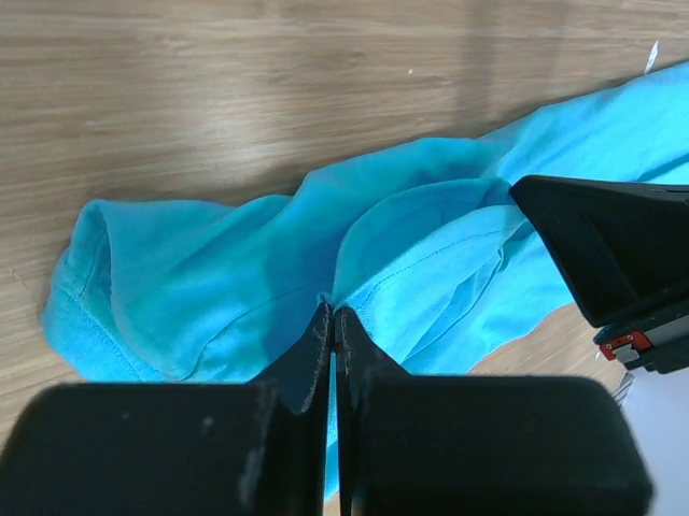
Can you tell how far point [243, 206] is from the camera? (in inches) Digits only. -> 6
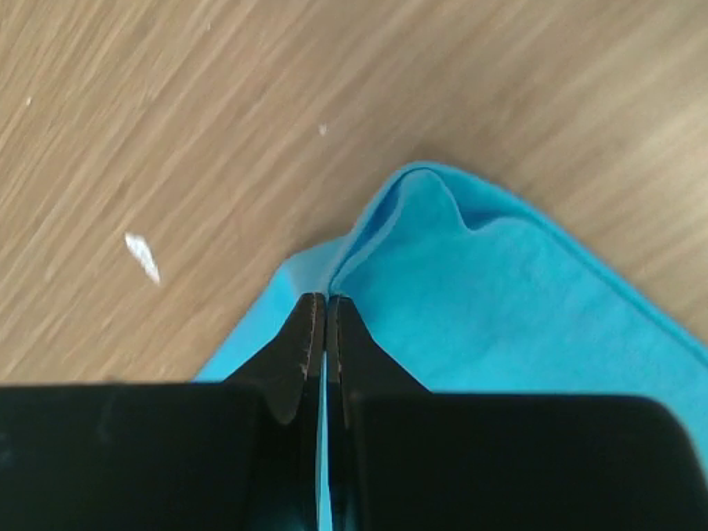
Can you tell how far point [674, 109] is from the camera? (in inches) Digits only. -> 7
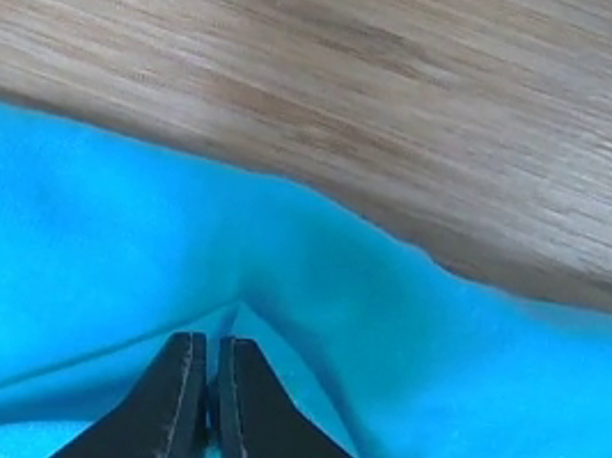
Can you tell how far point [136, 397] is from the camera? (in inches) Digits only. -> 4
